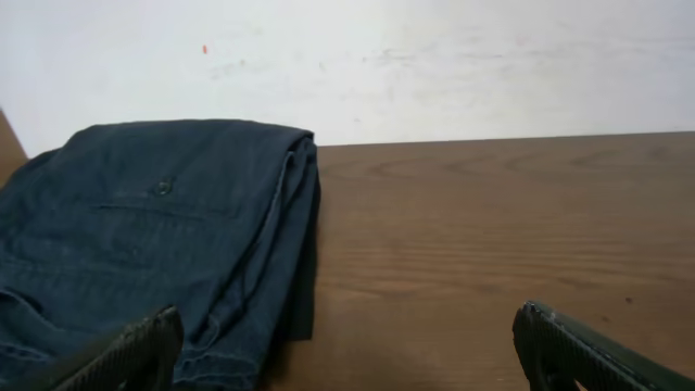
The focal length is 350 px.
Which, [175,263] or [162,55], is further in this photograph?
[162,55]

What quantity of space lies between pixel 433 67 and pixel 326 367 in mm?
458

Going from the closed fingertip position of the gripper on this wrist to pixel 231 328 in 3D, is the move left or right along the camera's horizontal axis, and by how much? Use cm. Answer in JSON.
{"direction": "left", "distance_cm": 7.1}

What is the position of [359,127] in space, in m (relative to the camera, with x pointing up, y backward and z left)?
(0.116, -0.592, -0.015)

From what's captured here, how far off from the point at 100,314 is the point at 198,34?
425mm

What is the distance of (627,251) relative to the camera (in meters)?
0.359

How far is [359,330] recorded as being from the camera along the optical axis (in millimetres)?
288

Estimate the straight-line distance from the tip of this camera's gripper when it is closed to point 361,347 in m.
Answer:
0.198

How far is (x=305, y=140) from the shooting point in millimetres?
338

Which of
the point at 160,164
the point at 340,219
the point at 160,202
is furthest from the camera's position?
the point at 340,219

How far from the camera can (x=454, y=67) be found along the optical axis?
54.7 centimetres

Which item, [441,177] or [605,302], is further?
[441,177]

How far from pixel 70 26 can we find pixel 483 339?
0.650 meters

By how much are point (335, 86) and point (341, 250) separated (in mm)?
292

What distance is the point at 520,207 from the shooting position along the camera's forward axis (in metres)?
0.433

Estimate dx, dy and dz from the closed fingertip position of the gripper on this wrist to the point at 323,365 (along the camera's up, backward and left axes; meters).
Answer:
(-0.092, -0.167, 0.020)

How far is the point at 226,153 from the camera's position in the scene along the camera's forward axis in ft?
1.014

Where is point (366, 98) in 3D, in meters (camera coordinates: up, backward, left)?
(0.158, -0.566, -0.025)

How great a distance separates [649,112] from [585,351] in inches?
28.74

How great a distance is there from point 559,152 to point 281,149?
1.564 feet

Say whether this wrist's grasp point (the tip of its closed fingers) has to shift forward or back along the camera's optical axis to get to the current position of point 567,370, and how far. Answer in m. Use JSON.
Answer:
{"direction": "back", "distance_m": 0.020}

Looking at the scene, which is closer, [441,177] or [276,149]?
[276,149]

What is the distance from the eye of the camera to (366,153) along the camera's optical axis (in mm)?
585

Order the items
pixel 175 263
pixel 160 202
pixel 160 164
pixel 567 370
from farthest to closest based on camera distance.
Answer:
1. pixel 160 164
2. pixel 160 202
3. pixel 175 263
4. pixel 567 370

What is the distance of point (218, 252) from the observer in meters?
0.241

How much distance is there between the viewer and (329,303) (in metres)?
0.314

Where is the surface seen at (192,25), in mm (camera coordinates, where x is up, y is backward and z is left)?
(244, -499, 226)
